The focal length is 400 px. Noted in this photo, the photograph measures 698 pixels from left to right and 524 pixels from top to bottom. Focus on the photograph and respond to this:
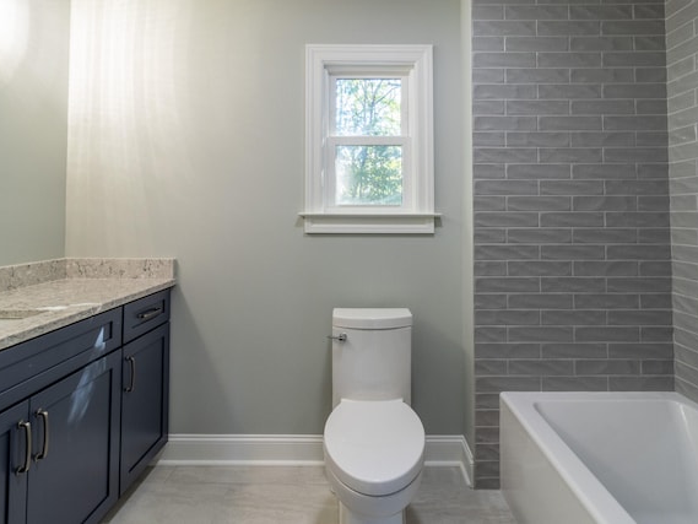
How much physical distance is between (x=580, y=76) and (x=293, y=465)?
2288mm

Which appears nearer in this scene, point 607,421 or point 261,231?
point 607,421

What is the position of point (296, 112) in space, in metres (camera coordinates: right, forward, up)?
(-0.27, 2.06, 0.76)

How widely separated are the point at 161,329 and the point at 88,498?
738 millimetres

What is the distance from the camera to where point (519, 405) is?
5.44ft

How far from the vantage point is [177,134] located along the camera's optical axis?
2072mm

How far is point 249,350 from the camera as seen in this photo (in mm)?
2072

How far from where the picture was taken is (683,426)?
5.21ft

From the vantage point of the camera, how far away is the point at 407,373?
1802 millimetres

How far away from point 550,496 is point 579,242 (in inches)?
42.1

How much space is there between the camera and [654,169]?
1774 millimetres

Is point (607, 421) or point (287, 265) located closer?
point (607, 421)

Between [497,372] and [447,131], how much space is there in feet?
3.91

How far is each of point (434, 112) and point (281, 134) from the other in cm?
78

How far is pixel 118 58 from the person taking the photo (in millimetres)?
2080

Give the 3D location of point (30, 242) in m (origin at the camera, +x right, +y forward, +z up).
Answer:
(-1.45, 1.89, 0.09)

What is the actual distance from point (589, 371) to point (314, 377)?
129 centimetres

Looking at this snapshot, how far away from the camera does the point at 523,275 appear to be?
1.81 metres

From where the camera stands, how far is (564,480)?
115 centimetres

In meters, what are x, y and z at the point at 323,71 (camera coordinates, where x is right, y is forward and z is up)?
(-0.13, 2.05, 0.96)
